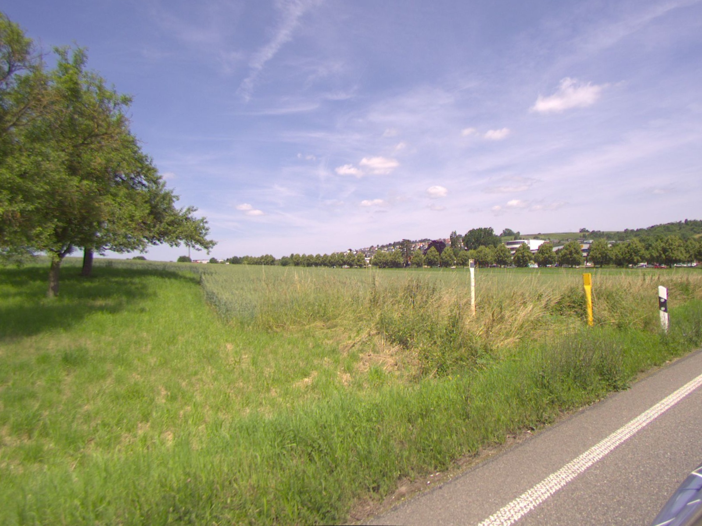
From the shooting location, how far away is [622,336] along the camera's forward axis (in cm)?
739

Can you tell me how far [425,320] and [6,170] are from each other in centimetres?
801

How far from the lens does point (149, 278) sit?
2033cm

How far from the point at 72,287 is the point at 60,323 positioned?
24.1 ft

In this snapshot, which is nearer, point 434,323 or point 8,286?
point 434,323

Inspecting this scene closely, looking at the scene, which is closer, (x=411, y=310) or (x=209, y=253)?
(x=411, y=310)

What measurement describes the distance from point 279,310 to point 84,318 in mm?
4770

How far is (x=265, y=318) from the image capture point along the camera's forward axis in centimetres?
926

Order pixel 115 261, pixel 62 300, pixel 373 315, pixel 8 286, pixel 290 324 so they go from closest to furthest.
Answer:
1. pixel 373 315
2. pixel 290 324
3. pixel 62 300
4. pixel 8 286
5. pixel 115 261

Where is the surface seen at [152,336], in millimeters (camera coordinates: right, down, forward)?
(-3851, 1375, 8495)

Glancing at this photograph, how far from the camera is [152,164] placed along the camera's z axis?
21638 mm

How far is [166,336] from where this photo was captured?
844 cm

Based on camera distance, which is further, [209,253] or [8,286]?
[209,253]

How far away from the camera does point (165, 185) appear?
24782 millimetres

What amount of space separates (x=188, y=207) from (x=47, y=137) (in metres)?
14.1

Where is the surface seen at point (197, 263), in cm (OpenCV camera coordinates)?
(-1062, 1, 3026)

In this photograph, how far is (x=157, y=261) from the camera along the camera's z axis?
97.0 feet

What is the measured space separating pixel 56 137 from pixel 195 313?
5.09 meters

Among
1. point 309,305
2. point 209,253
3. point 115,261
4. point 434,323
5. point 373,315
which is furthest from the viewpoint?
point 115,261

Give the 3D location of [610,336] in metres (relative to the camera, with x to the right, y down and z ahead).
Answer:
(4.39, 1.20, 7.32)

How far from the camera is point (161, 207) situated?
22.0 m

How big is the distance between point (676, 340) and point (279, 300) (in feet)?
24.7

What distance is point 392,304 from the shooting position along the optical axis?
9.87m
